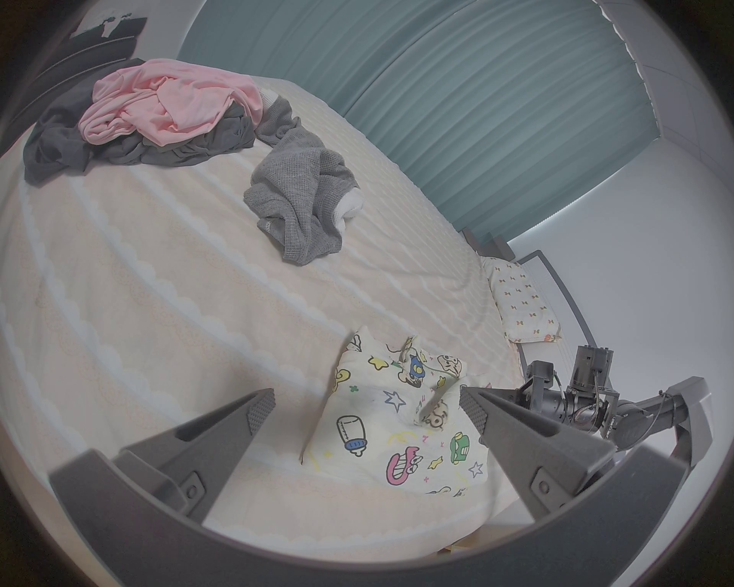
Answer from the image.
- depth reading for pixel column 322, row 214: 11 in.
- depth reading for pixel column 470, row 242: 60 in.
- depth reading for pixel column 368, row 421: 6 in.
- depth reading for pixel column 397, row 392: 8 in.
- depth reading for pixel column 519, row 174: 44 in.
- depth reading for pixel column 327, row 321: 9 in.
